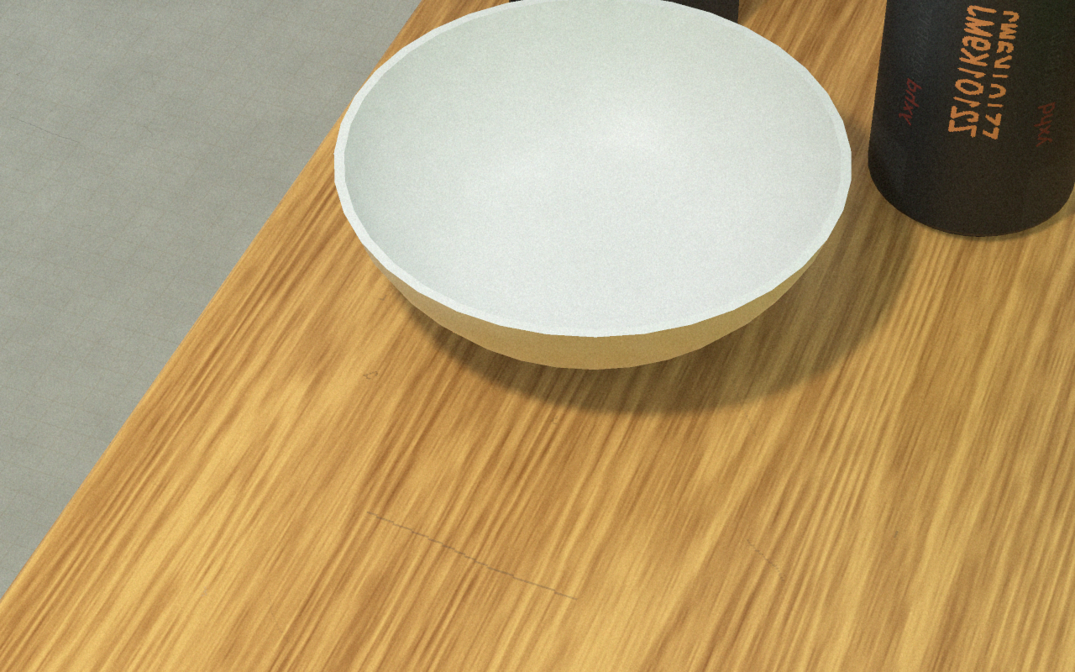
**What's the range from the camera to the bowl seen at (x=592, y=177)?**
72 cm

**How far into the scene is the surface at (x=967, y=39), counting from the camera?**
65 cm

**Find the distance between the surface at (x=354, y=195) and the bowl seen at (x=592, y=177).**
9 cm

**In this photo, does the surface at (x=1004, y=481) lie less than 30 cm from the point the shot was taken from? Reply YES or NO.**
NO

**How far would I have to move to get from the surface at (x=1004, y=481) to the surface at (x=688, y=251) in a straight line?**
12 cm

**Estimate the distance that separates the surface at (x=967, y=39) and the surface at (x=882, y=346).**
9 cm

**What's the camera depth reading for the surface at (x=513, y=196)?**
72 cm

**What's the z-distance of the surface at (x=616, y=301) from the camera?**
68 cm

